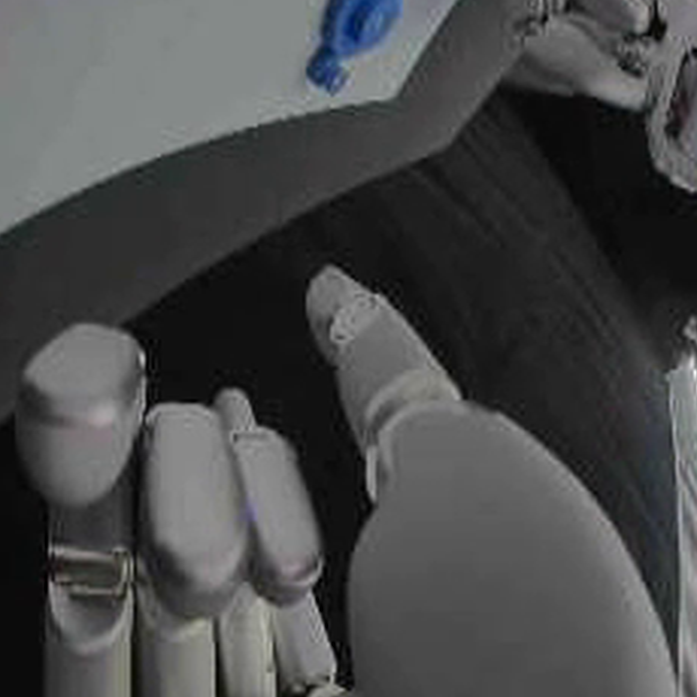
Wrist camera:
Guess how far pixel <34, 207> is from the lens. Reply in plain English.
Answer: I'd estimate 14.9 cm.
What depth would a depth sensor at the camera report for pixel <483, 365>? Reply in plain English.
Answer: 109.3 cm, roughly.
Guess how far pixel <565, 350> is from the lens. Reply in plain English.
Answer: It's 144.4 cm away.
